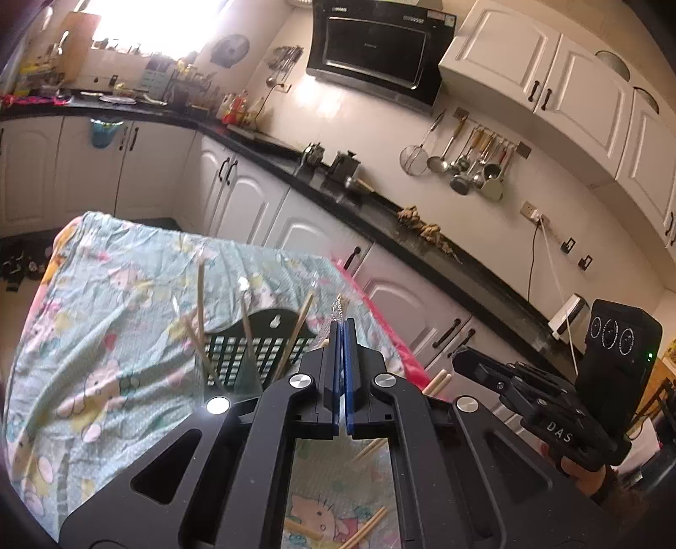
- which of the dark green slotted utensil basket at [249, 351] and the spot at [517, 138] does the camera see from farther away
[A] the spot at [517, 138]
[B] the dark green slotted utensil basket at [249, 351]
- [A] the spot at [517, 138]
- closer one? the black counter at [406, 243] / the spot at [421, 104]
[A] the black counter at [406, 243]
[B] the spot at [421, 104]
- [A] the black counter at [406, 243]
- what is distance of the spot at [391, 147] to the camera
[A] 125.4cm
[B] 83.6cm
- [A] 125.4cm
